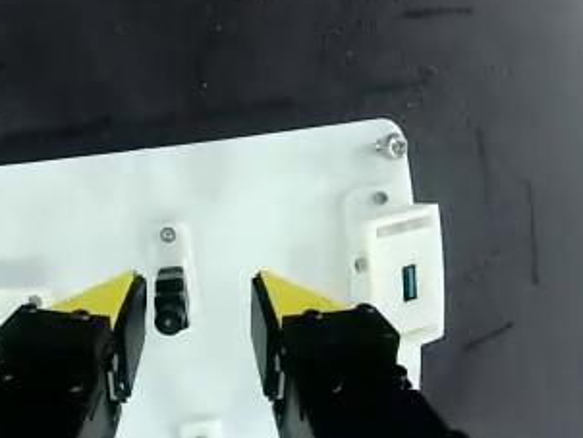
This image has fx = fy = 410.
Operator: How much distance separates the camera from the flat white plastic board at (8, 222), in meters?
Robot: Around 0.119 m
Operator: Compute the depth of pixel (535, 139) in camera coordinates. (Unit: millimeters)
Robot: Around 186 mm
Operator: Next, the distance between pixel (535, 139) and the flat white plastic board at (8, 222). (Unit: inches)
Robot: Around 9.5 in
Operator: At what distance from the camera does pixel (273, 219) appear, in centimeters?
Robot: Around 14.3 cm
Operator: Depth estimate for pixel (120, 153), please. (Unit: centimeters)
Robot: Around 12.8 cm
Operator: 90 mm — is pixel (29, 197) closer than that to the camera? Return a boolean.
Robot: False
